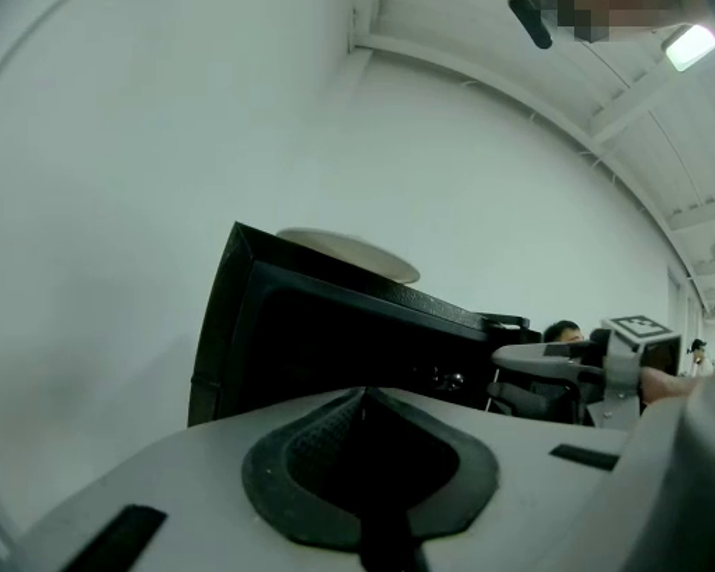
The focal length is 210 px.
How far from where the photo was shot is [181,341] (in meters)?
0.521

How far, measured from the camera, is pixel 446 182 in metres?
1.002

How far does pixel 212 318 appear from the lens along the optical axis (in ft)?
0.416

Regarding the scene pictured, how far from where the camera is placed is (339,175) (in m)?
0.971

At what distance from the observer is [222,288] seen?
12.9 cm

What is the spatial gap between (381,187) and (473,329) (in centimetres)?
91.4

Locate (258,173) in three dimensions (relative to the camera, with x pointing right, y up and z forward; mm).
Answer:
(-380, 428, 708)

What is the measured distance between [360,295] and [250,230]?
0.100 m

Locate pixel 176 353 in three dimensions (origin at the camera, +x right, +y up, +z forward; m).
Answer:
(-0.538, -0.201, 0.500)

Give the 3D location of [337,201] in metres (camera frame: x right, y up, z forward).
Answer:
(-0.095, 0.403, 0.961)

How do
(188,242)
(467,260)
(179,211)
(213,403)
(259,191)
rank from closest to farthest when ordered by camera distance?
(213,403) → (179,211) → (188,242) → (259,191) → (467,260)

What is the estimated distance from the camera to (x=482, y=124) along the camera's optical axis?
1.044m

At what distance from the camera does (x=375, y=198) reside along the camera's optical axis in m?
0.976

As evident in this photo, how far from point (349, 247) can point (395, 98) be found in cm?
145.4

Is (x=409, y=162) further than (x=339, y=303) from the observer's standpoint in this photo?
Yes

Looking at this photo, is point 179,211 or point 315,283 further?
point 179,211

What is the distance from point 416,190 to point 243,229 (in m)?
1.037

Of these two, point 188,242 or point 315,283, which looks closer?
point 315,283

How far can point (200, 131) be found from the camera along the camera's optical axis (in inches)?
15.38

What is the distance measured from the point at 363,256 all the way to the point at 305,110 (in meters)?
1.141

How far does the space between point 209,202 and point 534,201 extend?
5.361 ft

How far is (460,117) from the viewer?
1041 millimetres

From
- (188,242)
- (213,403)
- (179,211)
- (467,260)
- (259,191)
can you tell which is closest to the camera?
(213,403)
